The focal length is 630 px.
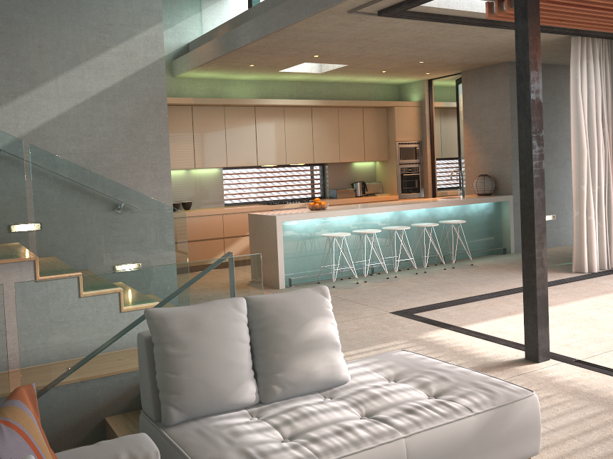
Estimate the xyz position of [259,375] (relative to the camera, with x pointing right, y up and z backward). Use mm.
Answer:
(-221, -680, -2981)

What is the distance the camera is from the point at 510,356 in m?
4.74

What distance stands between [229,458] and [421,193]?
374 inches

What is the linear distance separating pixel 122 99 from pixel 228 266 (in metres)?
3.73

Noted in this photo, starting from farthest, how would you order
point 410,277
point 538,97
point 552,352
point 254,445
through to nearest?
point 410,277 → point 552,352 → point 538,97 → point 254,445

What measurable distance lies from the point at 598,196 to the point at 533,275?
13.4 ft

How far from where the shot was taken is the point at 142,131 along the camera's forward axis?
6751 millimetres

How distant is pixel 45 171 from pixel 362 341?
295 centimetres

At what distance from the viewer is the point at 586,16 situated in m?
5.82

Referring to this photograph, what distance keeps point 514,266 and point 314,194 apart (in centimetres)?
388

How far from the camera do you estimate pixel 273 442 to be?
2533mm

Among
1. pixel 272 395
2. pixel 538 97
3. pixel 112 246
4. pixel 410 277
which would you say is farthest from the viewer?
pixel 410 277

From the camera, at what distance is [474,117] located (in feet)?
33.5

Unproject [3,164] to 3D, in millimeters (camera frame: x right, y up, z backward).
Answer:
(-2375, 514, -4895)

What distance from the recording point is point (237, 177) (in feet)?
34.2

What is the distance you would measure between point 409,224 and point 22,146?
546 cm

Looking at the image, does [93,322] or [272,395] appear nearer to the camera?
[272,395]

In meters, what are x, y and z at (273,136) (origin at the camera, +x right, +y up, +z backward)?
(-0.53, 1.50, -10.09)

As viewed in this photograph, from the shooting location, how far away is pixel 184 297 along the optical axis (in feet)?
11.5

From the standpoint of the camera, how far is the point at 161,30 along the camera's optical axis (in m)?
6.78

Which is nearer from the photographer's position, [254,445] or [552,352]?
[254,445]

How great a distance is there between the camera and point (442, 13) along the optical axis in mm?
6184

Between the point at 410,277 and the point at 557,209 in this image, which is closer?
the point at 410,277
